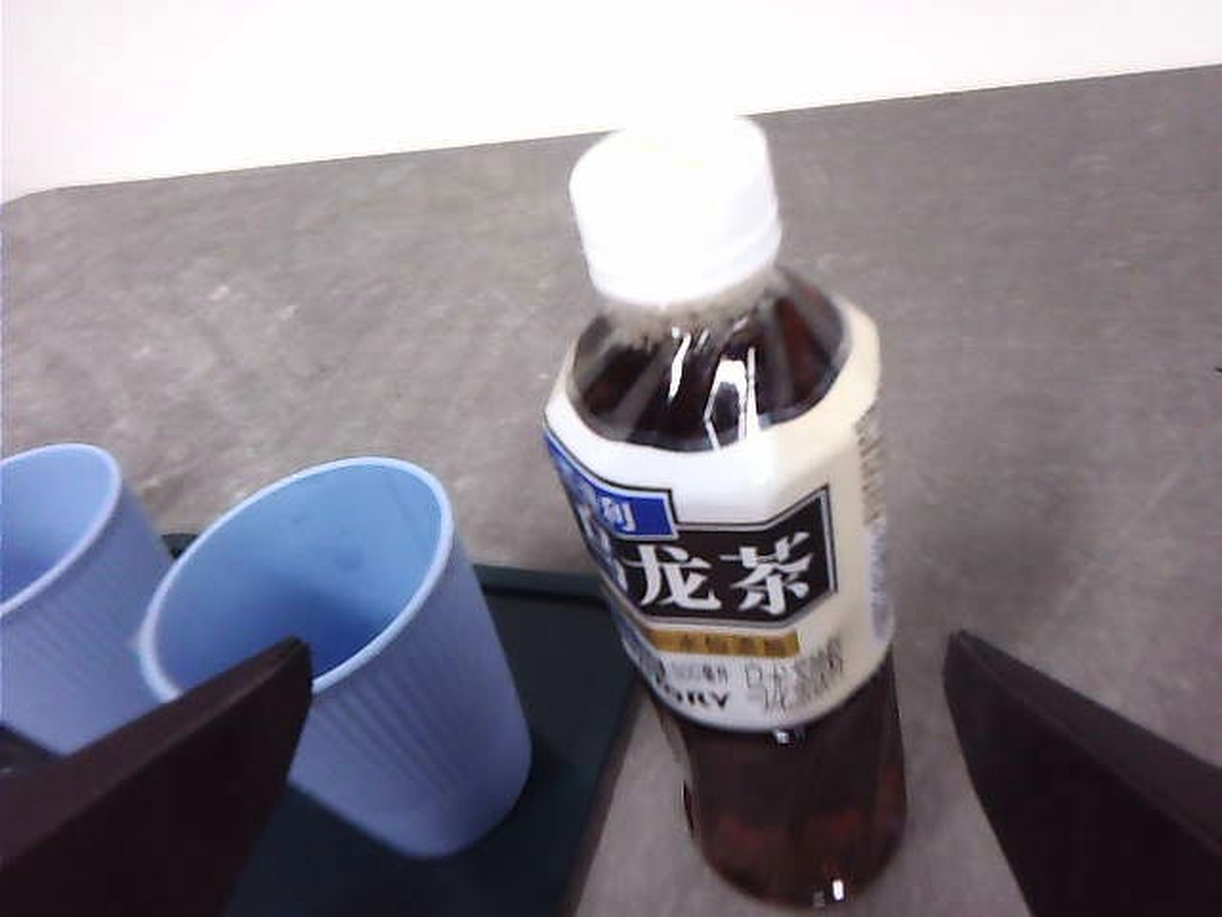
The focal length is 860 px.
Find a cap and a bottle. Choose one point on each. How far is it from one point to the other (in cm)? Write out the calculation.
Cap: pixel (673, 199), depth ≈ 11.7 cm
Bottle: pixel (711, 434), depth ≈ 13.3 cm
Offset in the image plane ≈ 3.2 cm
Depth offset = 13.3 - 11.7 = 1.6 cm
Straight-line distance = √(offset in the image plane² + depth offset²) = √(3.2² + 1.6²) = 3.6 cm
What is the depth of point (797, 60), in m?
0.589
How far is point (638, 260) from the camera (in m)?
0.120
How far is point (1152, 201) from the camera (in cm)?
44.3
